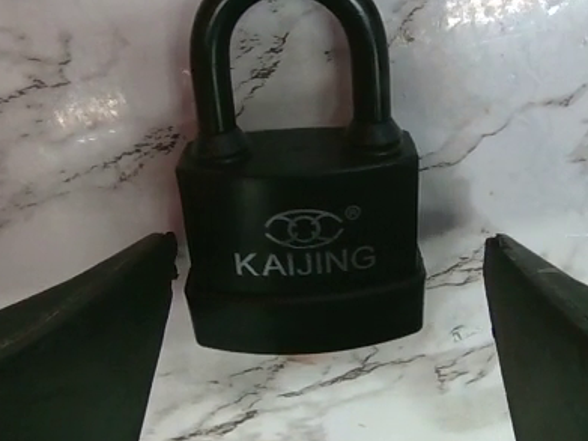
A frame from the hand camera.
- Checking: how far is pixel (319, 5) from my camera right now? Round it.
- Its depth is about 13 centimeters.
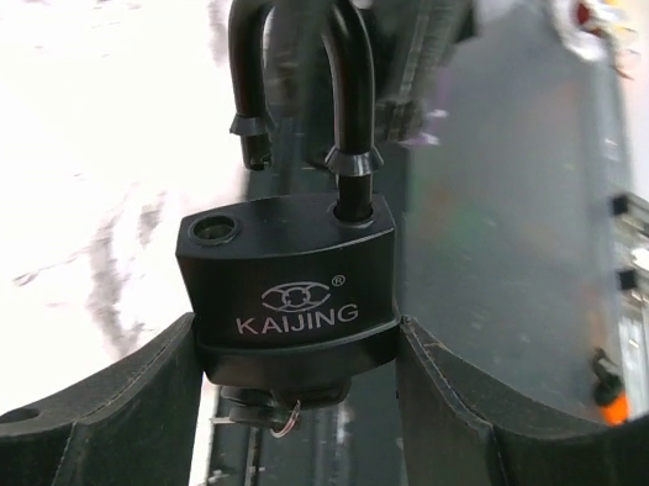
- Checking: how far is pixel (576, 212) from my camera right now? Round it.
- Its depth is about 63 centimeters.
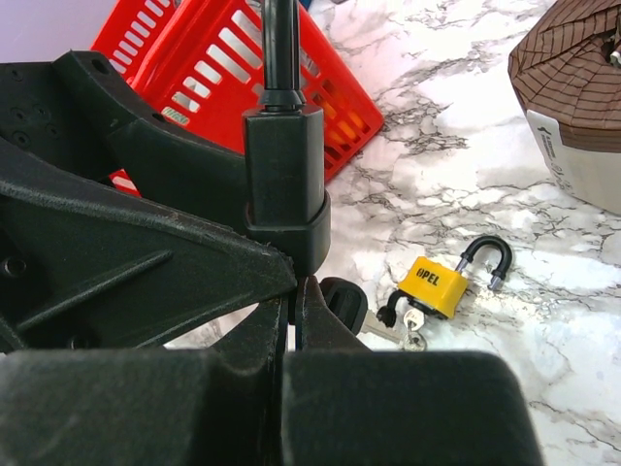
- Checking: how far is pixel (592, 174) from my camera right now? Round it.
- Its depth is about 22 centimeters.
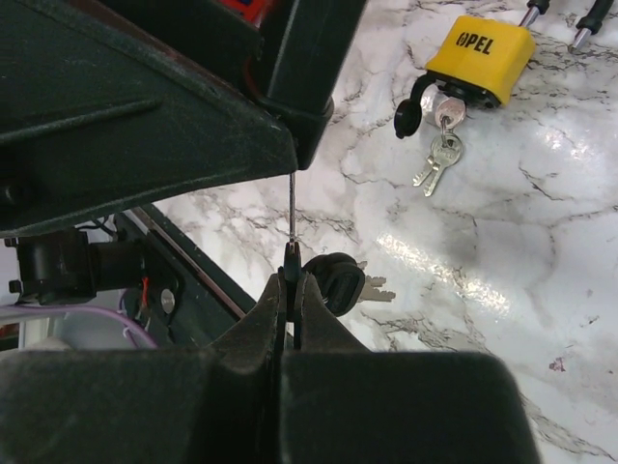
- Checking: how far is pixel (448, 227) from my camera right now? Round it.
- Its depth is about 24 centimeters.
